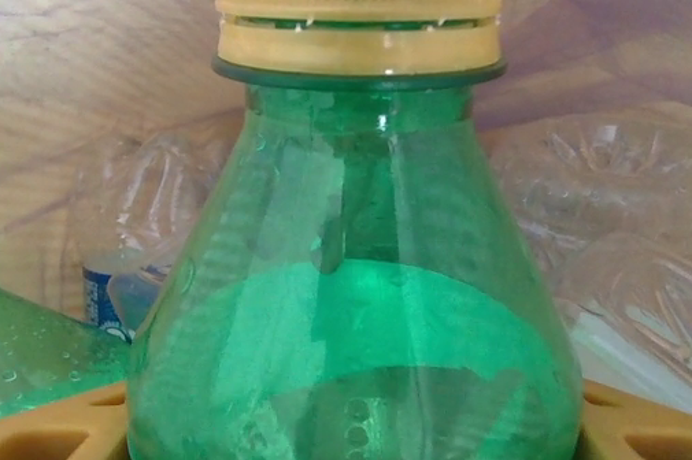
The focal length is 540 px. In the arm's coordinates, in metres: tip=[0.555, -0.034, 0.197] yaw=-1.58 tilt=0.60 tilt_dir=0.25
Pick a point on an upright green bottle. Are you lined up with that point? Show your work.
Upright green bottle: at (355, 331)
Going straight down, the gripper lands at: (355, 399)
Error right in the picture ≈ 0.007 m
Error up in the picture ≈ 0.016 m
Picture right, in the arm's axes = (cos(yaw), sin(yaw)) = (cos(-1.58), sin(-1.58)) = (-0.009, -1.000)
Picture up, in the arm's axes = (-sin(yaw), cos(yaw)) = (1.000, -0.009)
Move = error right × picture right + error up × picture up = 0.007 × (-0.009, -1.000) + 0.016 × (1.000, -0.009) = (0.016, -0.007) m
Target = tip + move = (0.555, -0.034) + (0.016, -0.007) = (0.571, -0.041) m
Distance to move = √(0.016² + (-0.007)²) = 0.017 m
Lined up (within 0.02 m)? 0.017 < 0.02, so yes
